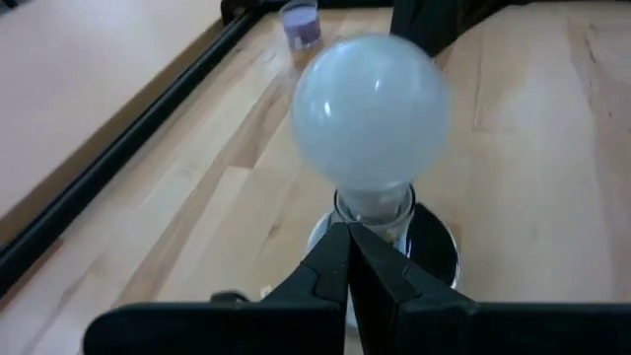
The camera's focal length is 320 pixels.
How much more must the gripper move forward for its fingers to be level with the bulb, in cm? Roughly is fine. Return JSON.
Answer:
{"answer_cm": 1}
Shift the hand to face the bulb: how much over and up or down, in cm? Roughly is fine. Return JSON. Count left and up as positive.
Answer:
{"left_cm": -1, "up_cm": 4}
